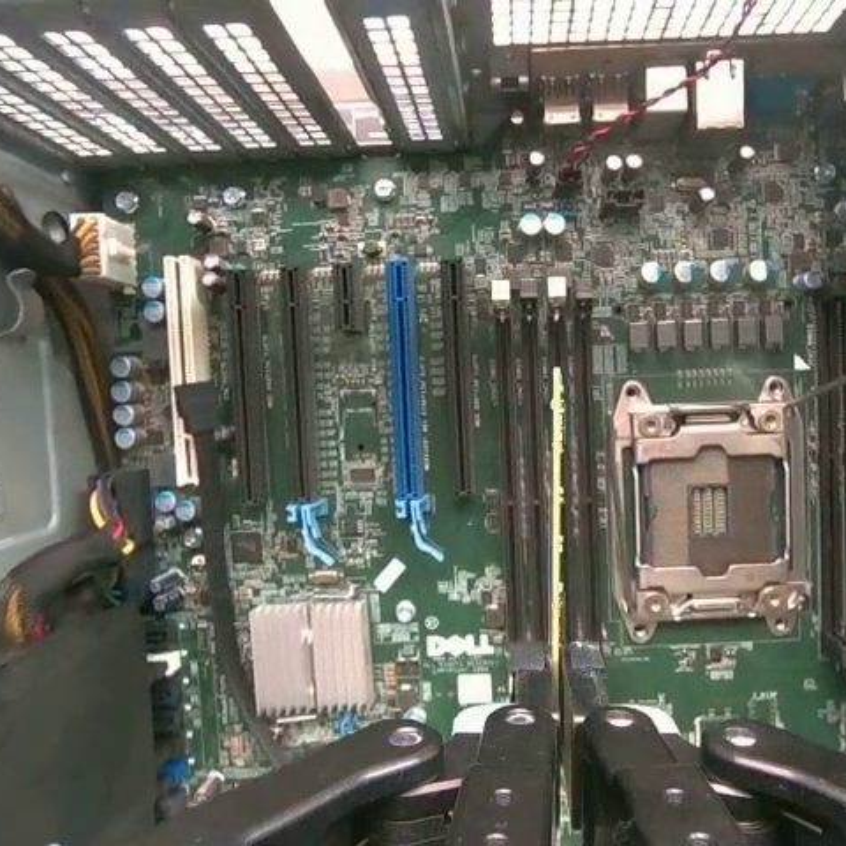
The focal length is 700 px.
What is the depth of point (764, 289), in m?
0.270
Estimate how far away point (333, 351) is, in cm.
27.1
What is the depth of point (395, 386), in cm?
26.4
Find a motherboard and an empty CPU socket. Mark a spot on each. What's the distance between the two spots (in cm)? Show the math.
Motherboard: pixel (367, 443), depth ≈ 27.3 cm
Empty CPU socket: pixel (704, 503), depth ≈ 27.2 cm
Difference in the image plane ≈ 13.4 cm
Depth difference = 27.3 − 27.2 = 0.1 cm
Distance = √(difference in the image plane² + depth difference²) = √(13.4² + 0.1²) = 13.4 cm
